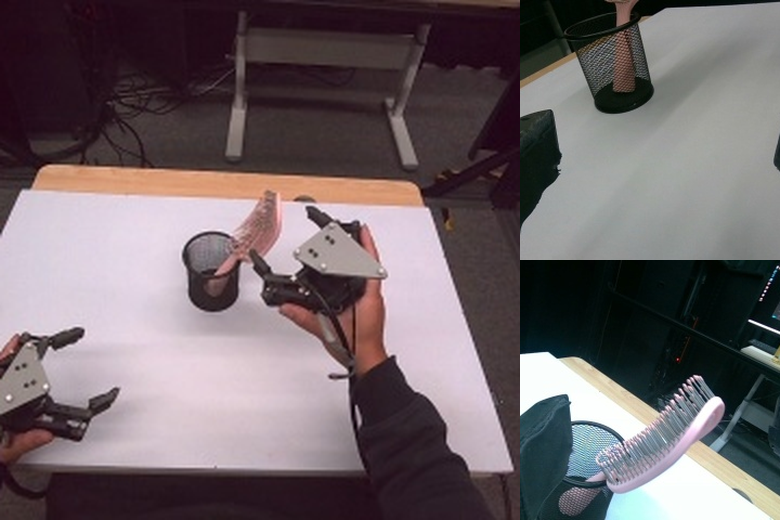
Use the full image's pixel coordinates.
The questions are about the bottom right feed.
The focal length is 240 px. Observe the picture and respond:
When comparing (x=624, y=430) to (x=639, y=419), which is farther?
(x=639, y=419)

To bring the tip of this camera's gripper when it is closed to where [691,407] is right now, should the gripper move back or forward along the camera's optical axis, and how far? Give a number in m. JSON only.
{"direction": "forward", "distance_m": 0.040}

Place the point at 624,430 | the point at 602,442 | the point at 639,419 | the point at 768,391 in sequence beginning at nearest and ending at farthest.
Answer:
the point at 602,442 < the point at 624,430 < the point at 639,419 < the point at 768,391

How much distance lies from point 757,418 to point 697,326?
0.89 m

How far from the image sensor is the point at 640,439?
6.71 inches

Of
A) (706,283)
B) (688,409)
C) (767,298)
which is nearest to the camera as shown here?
(688,409)

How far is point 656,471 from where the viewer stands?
0.15 m

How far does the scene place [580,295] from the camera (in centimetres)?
138.1

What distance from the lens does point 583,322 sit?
1.47 meters

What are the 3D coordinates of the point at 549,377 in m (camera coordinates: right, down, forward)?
(-0.215, -0.027, 0.505)

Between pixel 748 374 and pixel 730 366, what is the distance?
6.86 inches

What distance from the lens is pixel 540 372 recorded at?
0.51 m

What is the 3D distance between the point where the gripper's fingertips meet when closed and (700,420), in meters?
0.04

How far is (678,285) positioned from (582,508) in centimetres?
148.7

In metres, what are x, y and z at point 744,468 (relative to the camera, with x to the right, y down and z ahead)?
(0.660, 0.547, 1.632)

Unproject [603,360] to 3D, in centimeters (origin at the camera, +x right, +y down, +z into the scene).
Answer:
(-32.6, -21.1, 167.4)

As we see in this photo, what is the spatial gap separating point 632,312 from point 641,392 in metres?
0.58

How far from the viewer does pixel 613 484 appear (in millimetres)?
180

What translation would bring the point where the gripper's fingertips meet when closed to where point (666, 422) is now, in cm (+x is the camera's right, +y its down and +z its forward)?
(0.2, 1.6, 4.5)

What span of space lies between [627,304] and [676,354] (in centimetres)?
82.3

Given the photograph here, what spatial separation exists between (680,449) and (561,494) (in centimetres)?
13.9

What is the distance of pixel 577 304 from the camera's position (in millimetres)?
1400

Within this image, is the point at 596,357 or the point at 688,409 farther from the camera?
the point at 596,357

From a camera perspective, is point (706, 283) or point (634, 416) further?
point (706, 283)

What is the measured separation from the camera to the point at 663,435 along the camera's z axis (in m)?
0.16

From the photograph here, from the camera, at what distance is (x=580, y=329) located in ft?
4.97

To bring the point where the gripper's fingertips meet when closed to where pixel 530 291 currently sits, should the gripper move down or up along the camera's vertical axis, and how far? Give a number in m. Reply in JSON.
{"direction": "up", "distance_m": 0.493}
